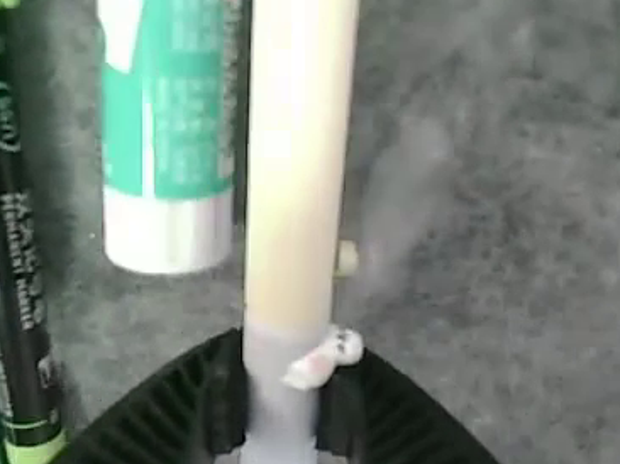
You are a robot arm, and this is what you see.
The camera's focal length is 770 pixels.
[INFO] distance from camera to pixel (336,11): 9.7 centimeters.
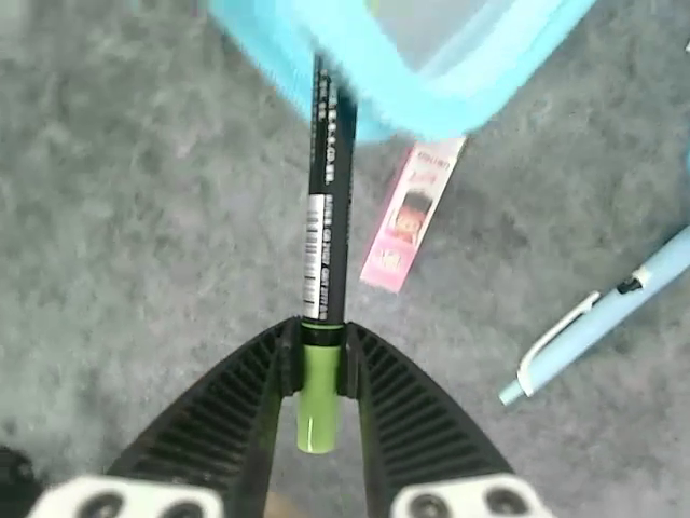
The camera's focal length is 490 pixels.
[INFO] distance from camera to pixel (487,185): 18.5 centimeters.
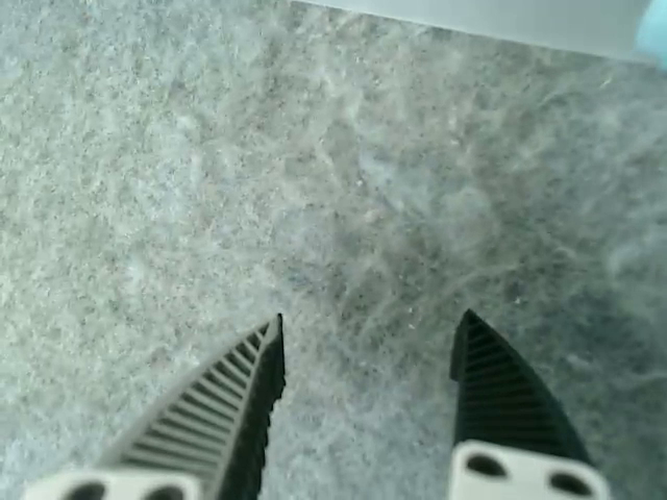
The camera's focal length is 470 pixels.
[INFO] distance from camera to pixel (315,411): 14.2 centimeters.
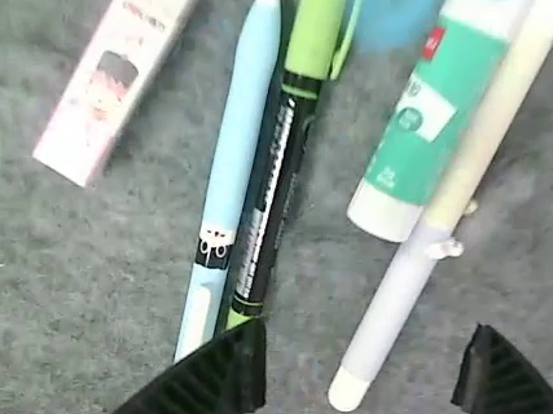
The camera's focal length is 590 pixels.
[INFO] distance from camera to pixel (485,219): 17.9 centimeters.
